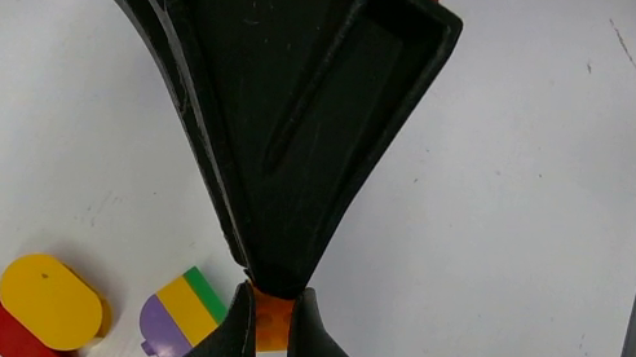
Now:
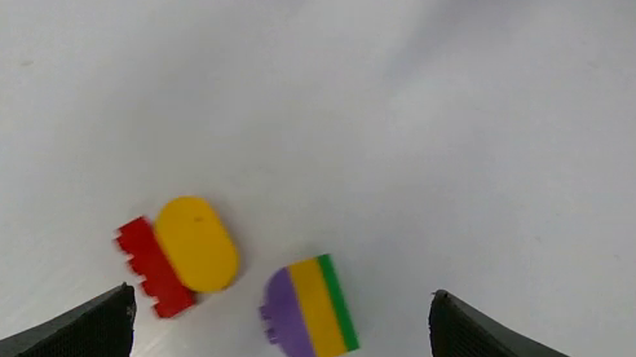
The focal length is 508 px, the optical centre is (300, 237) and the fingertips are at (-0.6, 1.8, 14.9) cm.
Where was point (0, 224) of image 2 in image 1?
out of view
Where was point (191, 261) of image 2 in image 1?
[50, 321]
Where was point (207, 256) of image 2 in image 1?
[67, 310]
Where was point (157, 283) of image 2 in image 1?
out of view
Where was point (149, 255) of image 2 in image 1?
[2, 329]
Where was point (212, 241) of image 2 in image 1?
[68, 292]
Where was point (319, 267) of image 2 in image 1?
[188, 282]
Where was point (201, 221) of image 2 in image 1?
[48, 277]
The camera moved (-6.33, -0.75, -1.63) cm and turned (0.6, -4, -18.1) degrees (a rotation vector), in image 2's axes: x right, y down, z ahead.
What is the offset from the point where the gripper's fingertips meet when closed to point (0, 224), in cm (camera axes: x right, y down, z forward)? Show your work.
Same point in image 1: out of view, so can't triangulate
Depth ≈ 32.6 cm
Right of the camera ≈ -19.5 cm
Down from the camera ≈ -0.8 cm
From the fingertips = (right, down, depth) - fingertips = (-19.5, -0.8, 32.6) - (-0.6, 1.8, 14.9) = (-18.9, -2.6, 17.7) cm
Would the fingertips close on that exact spot? no
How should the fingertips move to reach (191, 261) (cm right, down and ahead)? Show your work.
Same point in image 1: (50, 321)
Lens distortion: small
Without the rotation = (50, 321) rotated by (-0.6, 4, 18.1) degrees = (78, 250)
Disparity in x = 78 - 191 = -113 px
Pixels from centre = 78 - 300 = -222 px
Depth = (focal length × move right - pixels from centre × move ahead) / disparity = (508 × (-6.33) - (-222) × (-1.63)) / (-113) = (-3215.64 - 361.86) / (-113) = -3577.5 / (-113) = 31.7 cm
Right of the camera = (x - centre x) × depth / focal length = (191 - 300) × 31.7 / 508 = -6.8 cm
Down from the camera = (y - centre y) × depth / focal length = (261 - 237) × 31.7 / 508 = 1.5 cm
From the fingertips = (right, down, depth) - fingertips = (-6.8, 1.5, 31.7) - (-0.6, 1.8, 14.9) = (-6.2, -0.3, 16.8) cm
Would the fingertips close on that exact spot? no
